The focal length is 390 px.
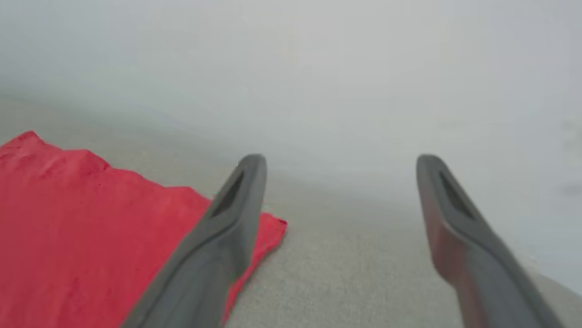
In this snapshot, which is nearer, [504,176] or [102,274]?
[102,274]

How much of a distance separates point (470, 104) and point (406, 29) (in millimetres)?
138

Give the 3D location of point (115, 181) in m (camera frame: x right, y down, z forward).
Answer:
(-0.196, 0.018, 0.456)

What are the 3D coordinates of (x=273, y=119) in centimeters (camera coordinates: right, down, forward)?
(-2.8, -7.3, 63.6)

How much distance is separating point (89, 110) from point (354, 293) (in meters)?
0.639

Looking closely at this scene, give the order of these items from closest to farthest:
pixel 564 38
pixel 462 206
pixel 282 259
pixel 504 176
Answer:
pixel 462 206, pixel 282 259, pixel 564 38, pixel 504 176

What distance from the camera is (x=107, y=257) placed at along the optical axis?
0.367 m

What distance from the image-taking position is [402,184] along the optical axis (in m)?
0.618

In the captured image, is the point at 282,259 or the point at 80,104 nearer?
the point at 282,259

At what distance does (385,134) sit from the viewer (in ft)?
1.897

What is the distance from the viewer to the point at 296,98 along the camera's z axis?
1.967 ft

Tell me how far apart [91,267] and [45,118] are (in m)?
0.300

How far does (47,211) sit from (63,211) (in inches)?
0.58

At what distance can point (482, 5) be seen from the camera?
1.436 ft

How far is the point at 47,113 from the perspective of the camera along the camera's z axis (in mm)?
570

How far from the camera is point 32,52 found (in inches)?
29.11

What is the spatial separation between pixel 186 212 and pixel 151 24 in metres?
0.352

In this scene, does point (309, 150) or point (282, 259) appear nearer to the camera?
point (282, 259)

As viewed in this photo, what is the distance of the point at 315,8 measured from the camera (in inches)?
20.20

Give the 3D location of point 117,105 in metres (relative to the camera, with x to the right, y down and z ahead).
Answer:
(-0.317, -0.108, 0.736)

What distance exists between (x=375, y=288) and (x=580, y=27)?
0.391 metres

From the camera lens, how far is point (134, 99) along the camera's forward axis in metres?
0.713

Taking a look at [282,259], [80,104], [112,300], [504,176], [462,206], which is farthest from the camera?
[80,104]
